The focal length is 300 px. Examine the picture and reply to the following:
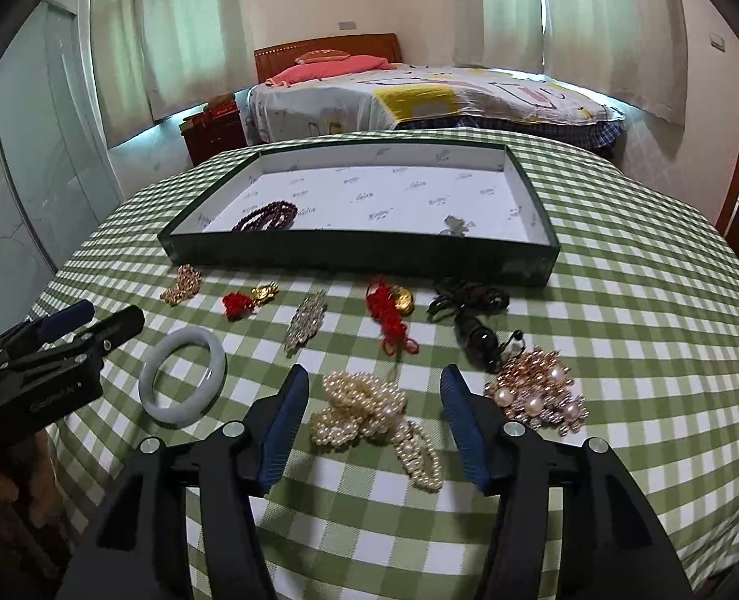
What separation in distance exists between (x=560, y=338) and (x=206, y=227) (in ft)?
1.139

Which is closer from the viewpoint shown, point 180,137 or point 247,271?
point 247,271

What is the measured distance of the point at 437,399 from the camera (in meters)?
0.139

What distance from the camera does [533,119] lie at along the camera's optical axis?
72.9cm

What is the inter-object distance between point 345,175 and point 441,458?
31.8 cm

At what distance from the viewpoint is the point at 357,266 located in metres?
0.205

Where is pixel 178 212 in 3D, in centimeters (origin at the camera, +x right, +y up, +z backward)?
(-27.8, 12.6, -35.5)

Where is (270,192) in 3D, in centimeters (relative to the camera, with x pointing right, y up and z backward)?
(-12.1, 13.1, -33.3)

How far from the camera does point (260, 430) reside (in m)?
0.077

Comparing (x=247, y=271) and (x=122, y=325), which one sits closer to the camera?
(x=122, y=325)

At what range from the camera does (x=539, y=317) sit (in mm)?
165

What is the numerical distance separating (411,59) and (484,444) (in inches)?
122.05

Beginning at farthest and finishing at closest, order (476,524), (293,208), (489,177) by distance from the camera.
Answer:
(489,177), (293,208), (476,524)

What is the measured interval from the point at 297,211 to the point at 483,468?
27.8cm

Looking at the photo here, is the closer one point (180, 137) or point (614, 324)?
point (614, 324)

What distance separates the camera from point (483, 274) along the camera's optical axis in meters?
0.185

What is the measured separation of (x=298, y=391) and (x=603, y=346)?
176 mm

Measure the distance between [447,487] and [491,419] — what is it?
0.052 metres

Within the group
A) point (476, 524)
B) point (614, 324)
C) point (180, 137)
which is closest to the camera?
point (476, 524)

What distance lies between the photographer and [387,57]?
84.85 inches

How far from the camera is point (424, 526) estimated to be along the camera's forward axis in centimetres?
9.6

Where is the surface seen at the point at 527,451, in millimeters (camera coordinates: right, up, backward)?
(42, -40, -64)

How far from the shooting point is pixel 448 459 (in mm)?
117
